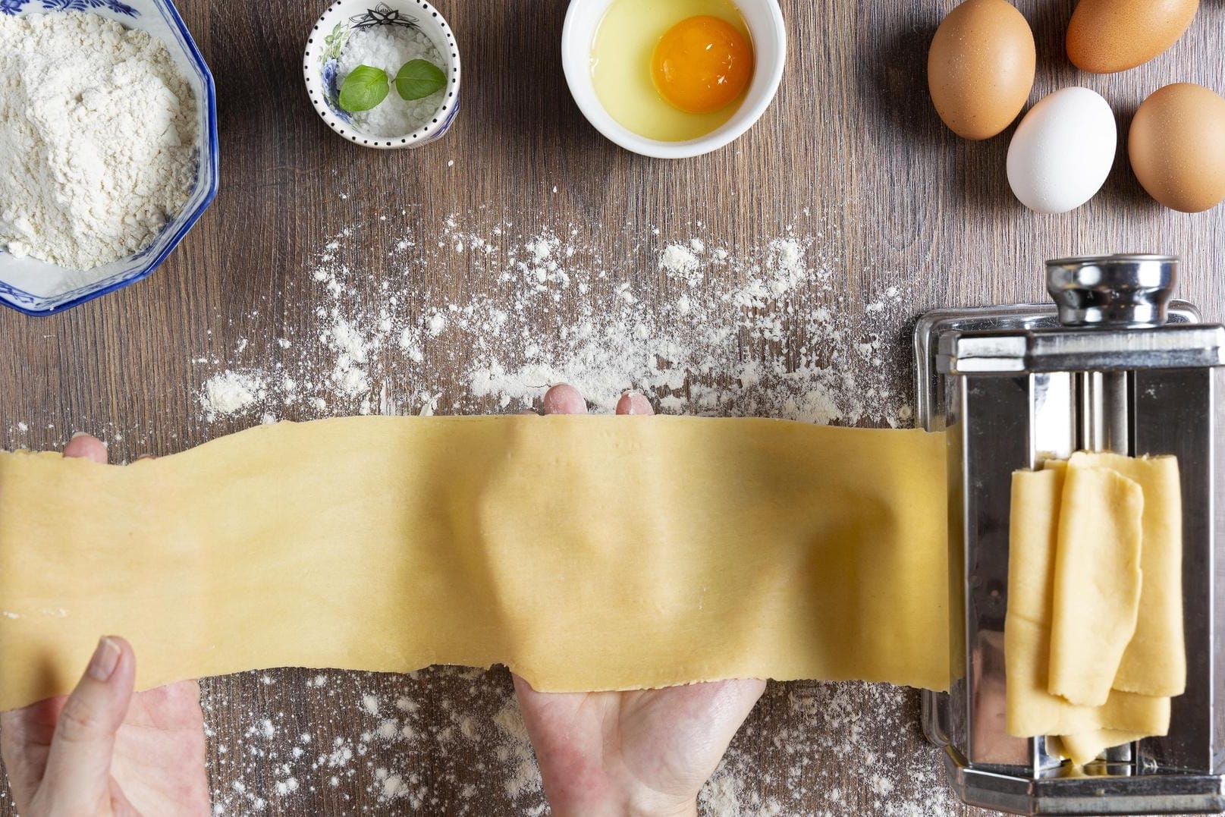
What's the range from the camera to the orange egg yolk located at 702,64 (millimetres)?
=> 459 millimetres.
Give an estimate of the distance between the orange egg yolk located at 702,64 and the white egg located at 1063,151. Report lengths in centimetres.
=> 16.4 centimetres.
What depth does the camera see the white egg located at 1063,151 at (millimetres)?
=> 450 millimetres.
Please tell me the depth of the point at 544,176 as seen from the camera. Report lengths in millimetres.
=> 491 millimetres.
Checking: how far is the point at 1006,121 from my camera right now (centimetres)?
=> 46.0 centimetres.
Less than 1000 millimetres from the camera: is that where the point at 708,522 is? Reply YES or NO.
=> YES.
